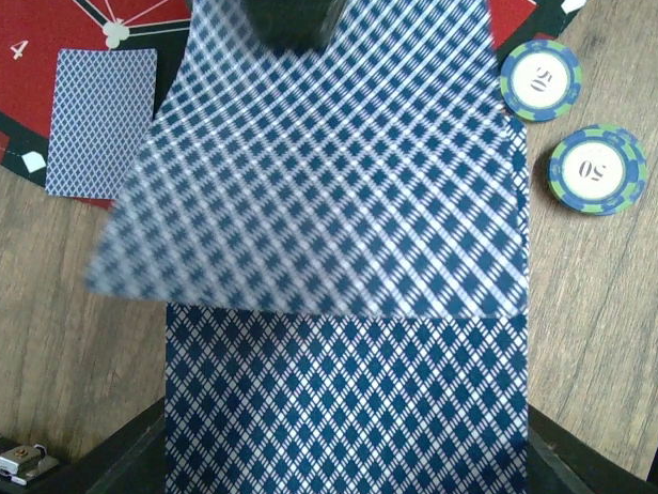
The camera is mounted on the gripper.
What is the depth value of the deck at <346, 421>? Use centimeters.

around 7.1 cm

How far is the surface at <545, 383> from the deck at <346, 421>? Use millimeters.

around 171 mm

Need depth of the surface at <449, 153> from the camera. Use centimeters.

around 6.3 cm

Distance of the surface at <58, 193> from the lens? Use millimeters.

around 240 mm

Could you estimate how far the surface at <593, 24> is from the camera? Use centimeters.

around 20.6 cm

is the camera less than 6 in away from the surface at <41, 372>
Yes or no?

no

